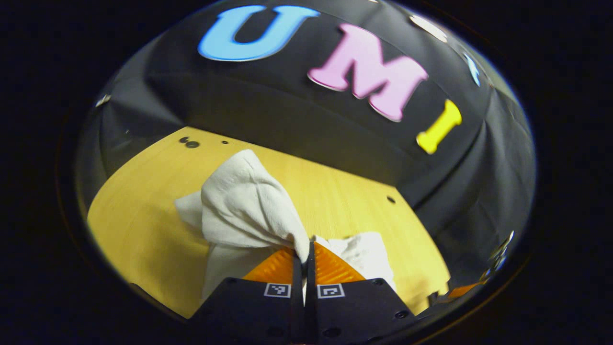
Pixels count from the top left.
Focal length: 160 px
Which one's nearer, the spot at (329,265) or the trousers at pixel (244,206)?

The spot at (329,265).

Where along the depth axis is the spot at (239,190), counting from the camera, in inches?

Approx. 4.5 inches.

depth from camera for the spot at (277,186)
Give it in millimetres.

Approx. 121 millimetres.

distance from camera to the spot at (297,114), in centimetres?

Approx. 47.5 centimetres.

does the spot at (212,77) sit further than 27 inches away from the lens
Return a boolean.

False

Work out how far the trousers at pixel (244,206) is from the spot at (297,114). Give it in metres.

Approx. 0.447 metres.

